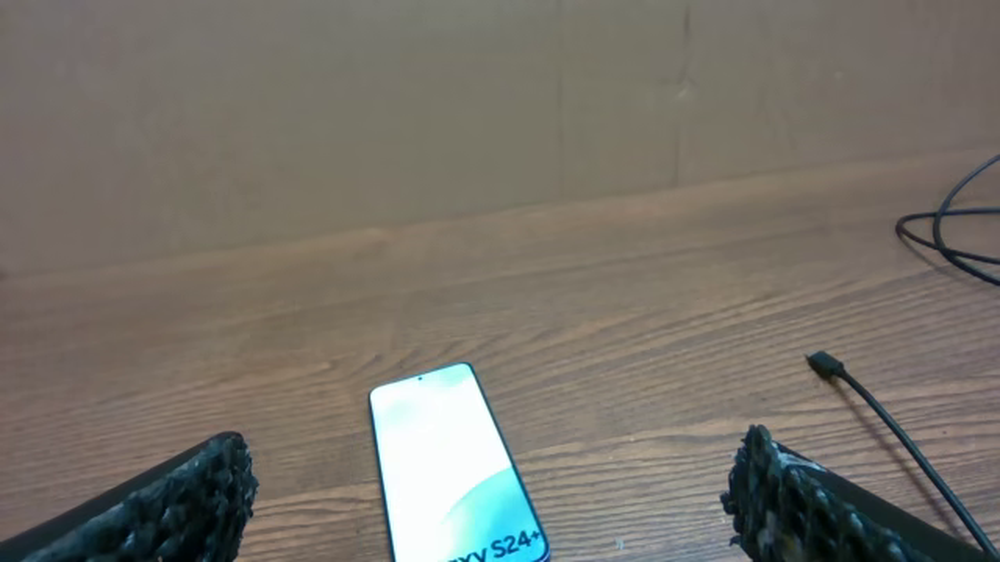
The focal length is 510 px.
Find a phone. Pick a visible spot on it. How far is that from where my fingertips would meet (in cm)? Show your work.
Where the fingertips would meet: at (496, 461), depth ≈ 9.5 cm
Phone: at (460, 509), depth ≈ 26.5 cm
Ahead = object depth − fingertip depth = 26.5 − 9.5 = 17.0 cm
Right of the fingertips ≈ -2.1 cm
Down from the fingertips ≈ 8.5 cm
Total distance = √(ahead² + right² + down²) = √(17.0² + (-2.1)² + 8.5²) = 19.1 cm
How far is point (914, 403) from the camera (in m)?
0.309
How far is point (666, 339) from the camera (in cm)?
38.4
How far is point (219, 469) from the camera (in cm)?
8.5
